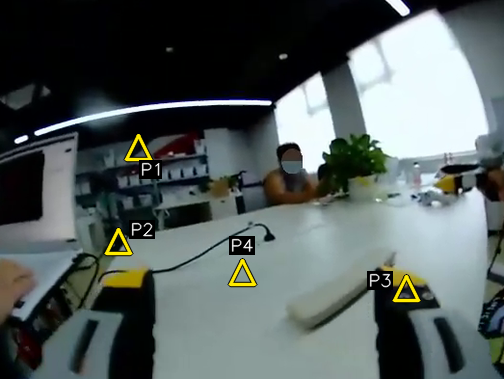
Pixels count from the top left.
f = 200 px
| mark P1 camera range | 453.6 cm |
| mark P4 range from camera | 43.5 cm |
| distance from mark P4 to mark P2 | 407.7 cm |
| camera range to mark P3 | 6.6 cm |
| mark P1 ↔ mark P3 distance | 551.1 cm |
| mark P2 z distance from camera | 334.6 cm |
